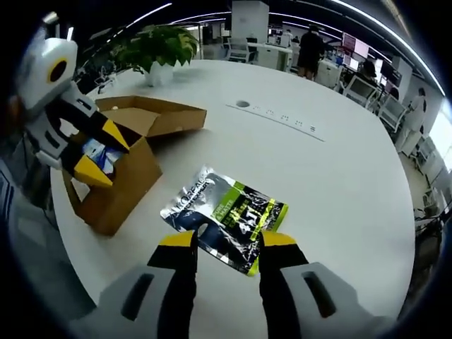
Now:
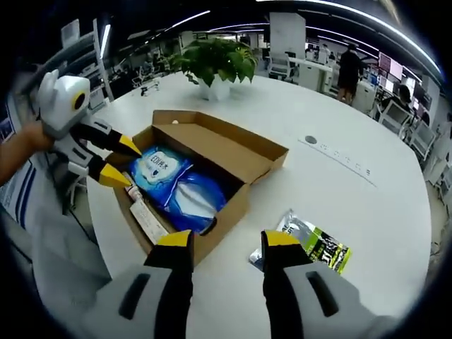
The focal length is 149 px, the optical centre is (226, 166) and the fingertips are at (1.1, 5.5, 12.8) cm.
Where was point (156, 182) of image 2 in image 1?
[93, 157]
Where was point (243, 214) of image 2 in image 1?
[159, 176]
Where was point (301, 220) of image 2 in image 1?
[219, 175]
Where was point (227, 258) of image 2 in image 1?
[141, 216]
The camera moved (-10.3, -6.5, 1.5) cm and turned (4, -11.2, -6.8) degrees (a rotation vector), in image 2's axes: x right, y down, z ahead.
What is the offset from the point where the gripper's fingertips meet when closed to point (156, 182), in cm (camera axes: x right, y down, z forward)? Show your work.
Same point in image 1: (93, 157)
Lens distortion: too large to triangulate
Depth by eye ~ 27.3 cm
Right of the camera ~ -14.0 cm
Down from the camera ~ 3.1 cm
Offset = (right, down, depth) - fingertips = (-14.0, 3.1, 27.3) - (1.1, 5.5, 12.8) = (-15.1, -2.4, 14.5) cm
Is that point where the fingertips would close? no
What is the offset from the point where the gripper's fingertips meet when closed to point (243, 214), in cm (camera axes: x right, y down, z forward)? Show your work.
Same point in image 1: (159, 176)
Lens distortion: too large to triangulate
Depth by eye ~ 24.4 cm
Right of the camera ~ 2.9 cm
Down from the camera ~ 8.1 cm
Offset = (right, down, depth) - fingertips = (2.9, 8.1, 24.4) - (1.1, 5.5, 12.8) = (1.8, 2.6, 11.6) cm
Is that point where the fingertips would close? no
